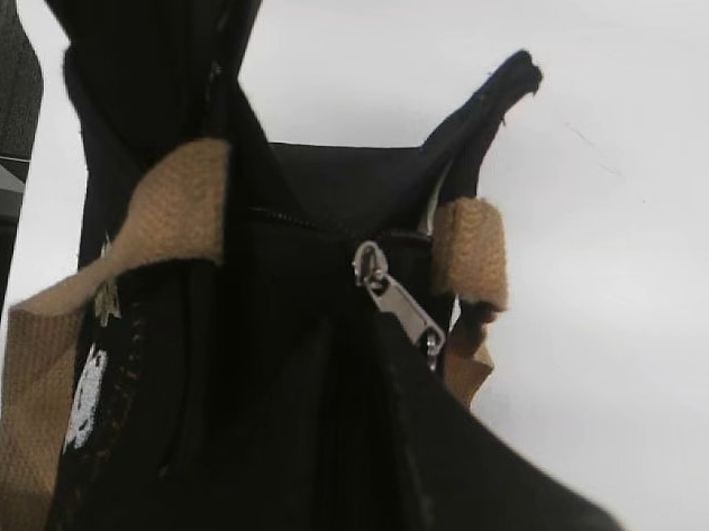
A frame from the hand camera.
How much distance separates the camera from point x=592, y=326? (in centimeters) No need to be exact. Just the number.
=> 34
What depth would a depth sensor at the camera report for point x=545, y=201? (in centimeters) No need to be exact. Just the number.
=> 35
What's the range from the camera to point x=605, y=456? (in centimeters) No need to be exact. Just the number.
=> 33
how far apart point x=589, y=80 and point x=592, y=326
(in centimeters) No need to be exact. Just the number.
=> 16
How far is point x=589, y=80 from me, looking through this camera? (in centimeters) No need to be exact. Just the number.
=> 37
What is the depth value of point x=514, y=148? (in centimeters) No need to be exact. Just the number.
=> 36
